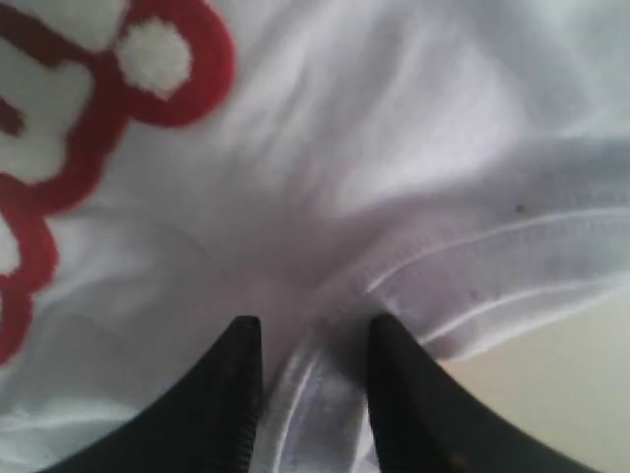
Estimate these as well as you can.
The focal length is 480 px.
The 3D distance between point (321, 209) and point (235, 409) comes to six centimetres.
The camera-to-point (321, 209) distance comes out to thirteen centimetres.
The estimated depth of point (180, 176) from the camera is thirteen centimetres.
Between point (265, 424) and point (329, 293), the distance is four centimetres.
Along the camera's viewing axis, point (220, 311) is fourteen centimetres out.
